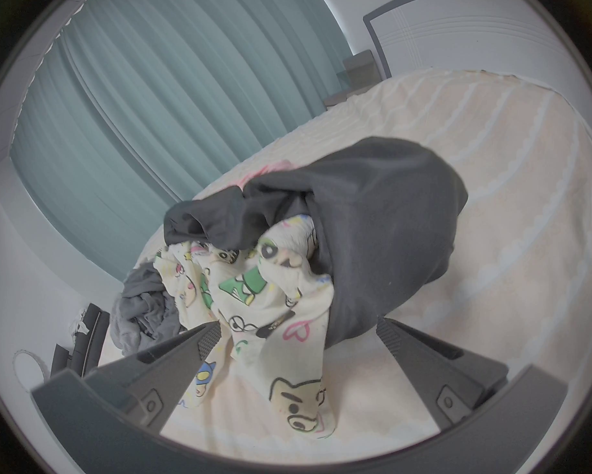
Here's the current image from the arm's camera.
Question: From the camera, how far is the surface at (385, 372)?
Answer: 9.2 cm.

Question: How far into the scene is the surface at (405, 135), counting from the camera?
Answer: 25.2 cm.

Question: How much extra depth does the surface at (285, 105) have over the surface at (214, 225)?
Answer: 75.1 cm.

Question: Estimate the distance between the camera and the surface at (360, 319).
Answer: 10.0 cm.

Question: Using depth, how far is the surface at (214, 225) from the surface at (360, 319)?
Answer: 18.5 cm.

Question: The surface at (285, 210) or the surface at (166, 304), farther from camera?
Answer: The surface at (166, 304).

Question: Work out how far the surface at (285, 105) is from the surface at (405, 135).
Answer: 101.8 cm.

